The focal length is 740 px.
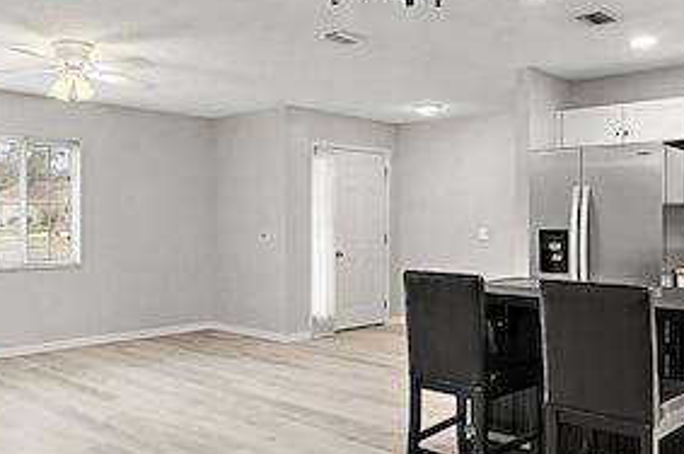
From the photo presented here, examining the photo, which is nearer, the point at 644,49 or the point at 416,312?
the point at 416,312

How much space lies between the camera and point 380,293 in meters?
9.16

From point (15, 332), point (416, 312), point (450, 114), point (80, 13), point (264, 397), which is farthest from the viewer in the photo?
point (450, 114)

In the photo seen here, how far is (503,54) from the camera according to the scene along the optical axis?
5494mm

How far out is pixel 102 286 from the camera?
7.49 metres

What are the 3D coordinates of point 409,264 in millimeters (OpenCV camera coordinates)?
(815, 471, 9414)

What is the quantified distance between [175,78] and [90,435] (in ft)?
10.4

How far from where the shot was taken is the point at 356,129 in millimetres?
8770

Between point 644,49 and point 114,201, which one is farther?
point 114,201

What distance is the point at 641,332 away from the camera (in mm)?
2798

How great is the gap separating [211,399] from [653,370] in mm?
3250

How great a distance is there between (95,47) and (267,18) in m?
1.39

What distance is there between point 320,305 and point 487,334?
5013mm

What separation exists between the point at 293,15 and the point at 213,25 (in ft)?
1.77

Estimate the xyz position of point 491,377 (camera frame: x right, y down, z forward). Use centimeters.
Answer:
(66, 68, 342)

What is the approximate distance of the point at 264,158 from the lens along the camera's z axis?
26.3 ft

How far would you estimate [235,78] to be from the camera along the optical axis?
6.26 m

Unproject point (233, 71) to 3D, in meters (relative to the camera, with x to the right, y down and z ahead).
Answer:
(-0.90, -1.27, 5.97)

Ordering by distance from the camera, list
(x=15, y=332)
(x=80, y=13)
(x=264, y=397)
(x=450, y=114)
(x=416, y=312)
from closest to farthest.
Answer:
1. (x=416, y=312)
2. (x=80, y=13)
3. (x=264, y=397)
4. (x=15, y=332)
5. (x=450, y=114)

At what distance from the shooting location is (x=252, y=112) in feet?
26.6

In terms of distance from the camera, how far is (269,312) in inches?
313

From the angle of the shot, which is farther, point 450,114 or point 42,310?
point 450,114

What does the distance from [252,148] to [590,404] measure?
5.77 m
